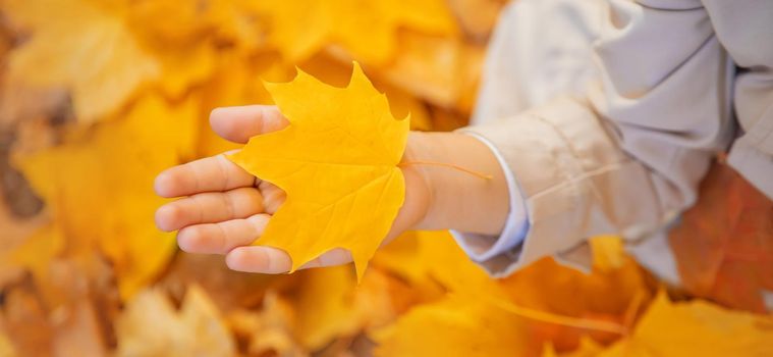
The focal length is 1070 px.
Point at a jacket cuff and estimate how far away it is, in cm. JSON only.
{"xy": [560, 180], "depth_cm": 46.0}
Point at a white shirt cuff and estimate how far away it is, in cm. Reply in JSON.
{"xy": [511, 224], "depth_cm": 46.0}
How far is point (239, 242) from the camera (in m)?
0.39
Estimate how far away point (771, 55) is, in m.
0.42
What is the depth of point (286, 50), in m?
0.61
